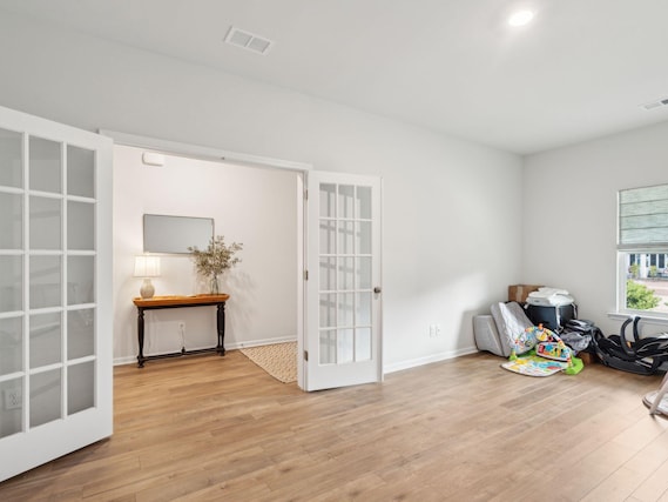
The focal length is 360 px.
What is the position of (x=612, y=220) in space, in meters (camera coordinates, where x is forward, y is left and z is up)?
(4.38, -3.42, 0.38)

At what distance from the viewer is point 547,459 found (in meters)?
2.21

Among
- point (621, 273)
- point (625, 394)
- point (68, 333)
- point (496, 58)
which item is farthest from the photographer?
point (621, 273)

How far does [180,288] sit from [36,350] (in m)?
2.60

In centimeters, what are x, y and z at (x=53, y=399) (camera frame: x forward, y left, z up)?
(224, 174, -92)

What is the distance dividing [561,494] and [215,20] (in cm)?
346

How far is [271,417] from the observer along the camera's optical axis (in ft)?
9.18

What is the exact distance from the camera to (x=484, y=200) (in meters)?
4.87

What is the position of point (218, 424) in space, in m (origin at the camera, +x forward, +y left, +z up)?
(2.69, 0.86, -1.30)

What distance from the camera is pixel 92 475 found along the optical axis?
6.73ft

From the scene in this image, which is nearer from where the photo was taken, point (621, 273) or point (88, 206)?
point (88, 206)

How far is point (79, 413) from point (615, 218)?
5.66 m

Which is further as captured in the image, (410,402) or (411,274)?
(411,274)

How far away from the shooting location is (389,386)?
350 cm

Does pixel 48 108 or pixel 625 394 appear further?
pixel 625 394

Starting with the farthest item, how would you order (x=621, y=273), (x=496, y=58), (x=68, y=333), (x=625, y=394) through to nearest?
(x=621, y=273) → (x=625, y=394) → (x=496, y=58) → (x=68, y=333)

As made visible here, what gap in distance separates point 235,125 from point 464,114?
2.43m

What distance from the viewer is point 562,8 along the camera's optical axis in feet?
7.19

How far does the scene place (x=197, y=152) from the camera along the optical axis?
286cm

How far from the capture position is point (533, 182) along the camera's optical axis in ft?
17.1

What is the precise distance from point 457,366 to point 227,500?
3016 millimetres

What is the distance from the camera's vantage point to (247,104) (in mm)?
3100

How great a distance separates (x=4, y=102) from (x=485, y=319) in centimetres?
499
